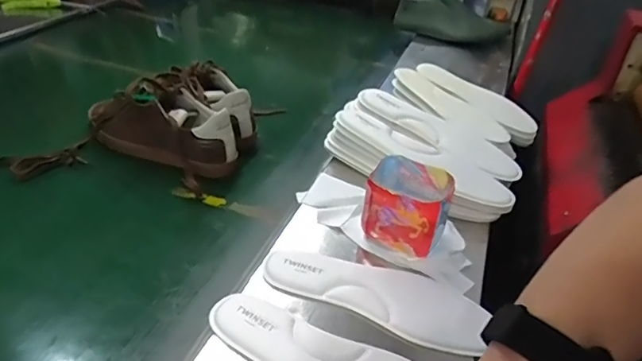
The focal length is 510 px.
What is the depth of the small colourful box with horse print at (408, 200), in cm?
60.4
